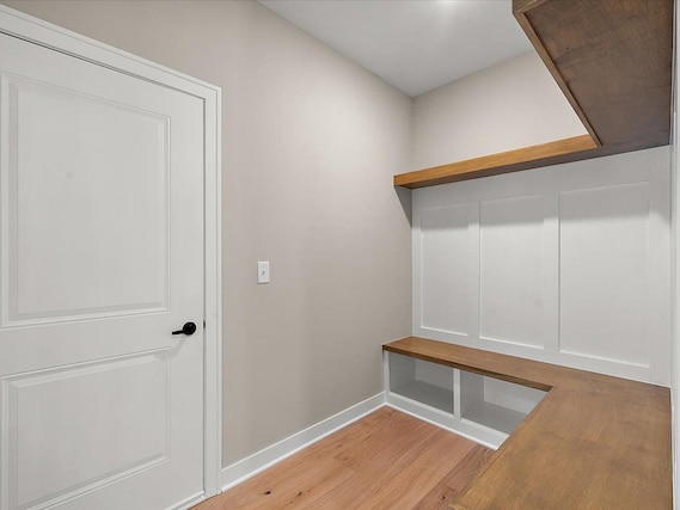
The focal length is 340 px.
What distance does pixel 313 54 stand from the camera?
86.9 inches

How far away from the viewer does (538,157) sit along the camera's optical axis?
2044mm

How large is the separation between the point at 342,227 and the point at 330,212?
0.50 ft

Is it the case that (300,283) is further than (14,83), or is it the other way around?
(300,283)

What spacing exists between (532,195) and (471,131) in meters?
0.67

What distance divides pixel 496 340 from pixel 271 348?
1612mm

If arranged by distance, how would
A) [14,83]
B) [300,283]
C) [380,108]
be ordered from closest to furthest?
[14,83]
[300,283]
[380,108]

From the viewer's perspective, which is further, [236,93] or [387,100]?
[387,100]

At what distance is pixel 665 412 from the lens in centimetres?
157

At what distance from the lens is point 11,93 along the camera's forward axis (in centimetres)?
117

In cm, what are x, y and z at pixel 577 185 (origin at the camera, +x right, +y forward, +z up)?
(148, 214, 43)

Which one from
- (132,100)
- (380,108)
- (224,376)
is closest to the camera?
(132,100)

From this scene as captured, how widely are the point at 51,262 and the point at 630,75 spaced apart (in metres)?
2.12

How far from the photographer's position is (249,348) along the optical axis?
1862 millimetres

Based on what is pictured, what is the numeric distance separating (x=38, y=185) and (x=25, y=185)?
0.04 m

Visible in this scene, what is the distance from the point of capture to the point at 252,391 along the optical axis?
187 centimetres

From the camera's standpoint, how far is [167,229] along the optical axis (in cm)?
156

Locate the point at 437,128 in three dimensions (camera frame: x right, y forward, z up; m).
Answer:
(0.80, 2.82, 1.04)

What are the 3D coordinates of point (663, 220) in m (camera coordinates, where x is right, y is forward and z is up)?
(1.75, 1.87, 0.19)

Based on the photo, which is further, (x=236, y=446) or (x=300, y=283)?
(x=300, y=283)

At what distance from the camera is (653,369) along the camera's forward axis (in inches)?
74.9

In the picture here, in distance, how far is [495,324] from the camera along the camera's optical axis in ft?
8.16

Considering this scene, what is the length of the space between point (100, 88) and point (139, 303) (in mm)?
905
